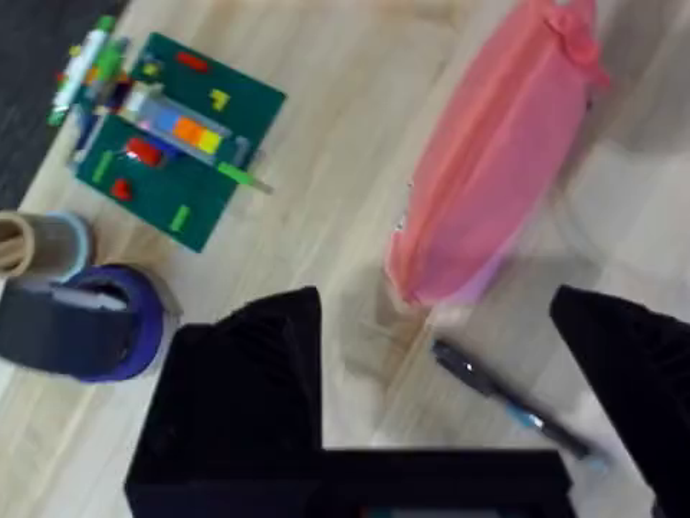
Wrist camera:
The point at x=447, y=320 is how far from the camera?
0.411 meters
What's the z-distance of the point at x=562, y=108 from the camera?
0.350 meters
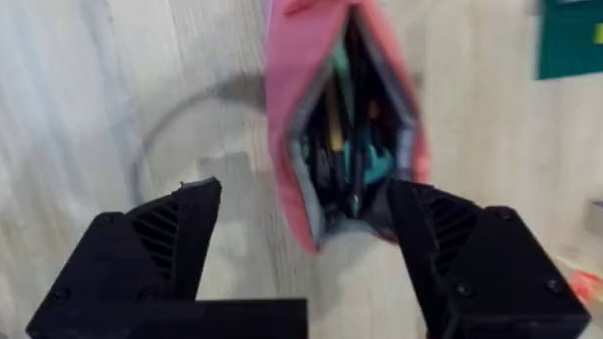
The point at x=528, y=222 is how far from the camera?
0.345 meters
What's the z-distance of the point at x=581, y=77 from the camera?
0.308 meters
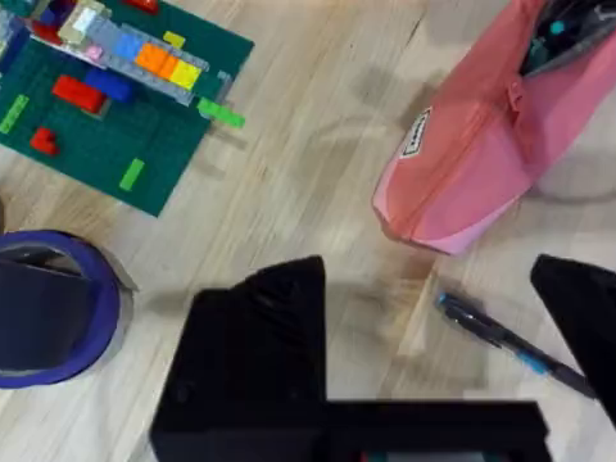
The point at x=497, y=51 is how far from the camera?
0.297 meters
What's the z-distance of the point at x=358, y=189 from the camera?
0.360 meters
